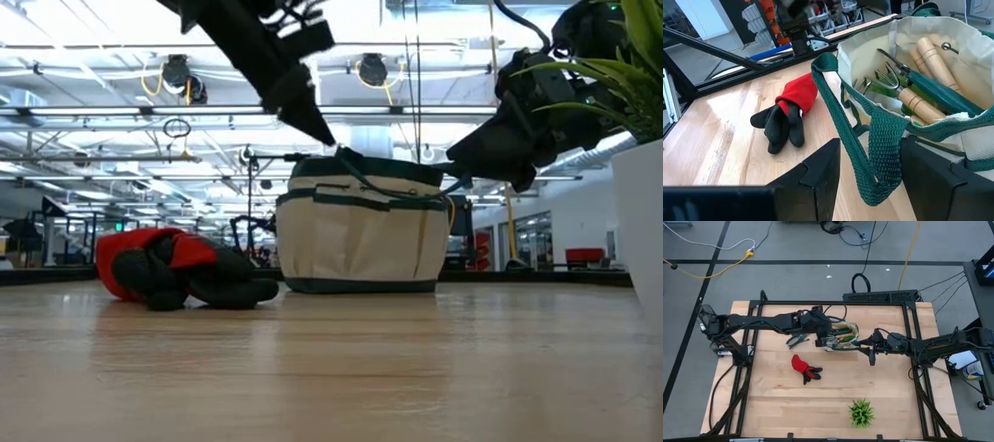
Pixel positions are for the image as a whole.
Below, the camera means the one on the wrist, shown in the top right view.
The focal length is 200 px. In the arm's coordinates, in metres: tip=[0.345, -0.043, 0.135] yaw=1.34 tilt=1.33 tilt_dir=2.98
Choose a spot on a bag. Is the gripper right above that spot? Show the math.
Bag: at (983, 132)
Going straight down, the gripper lands at: (869, 149)
Gap right in the image: about 0.066 m
Gap up in the image: about 0.009 m
Image right, in the arm's axes = (cos(yaw), sin(yaw)) = (cos(1.34), sin(1.34)) = (0.229, 0.973)
Image up, in the arm's axes = (-sin(yaw), cos(yaw)) = (-0.973, 0.229)
Move = gap right * image right + gap up * image up = 0.066 * (0.229, 0.973) + 0.009 * (-0.973, 0.229) = (0.006, 0.066) m
New position = tip + move = (0.345, -0.043) + (0.006, 0.066) = (0.351, 0.023) m
Distance to move = sqrt(0.006^2 + 0.066^2) = 0.066 m
Lined up (within 0.02 m)? 0.066 >= 0.02, so no
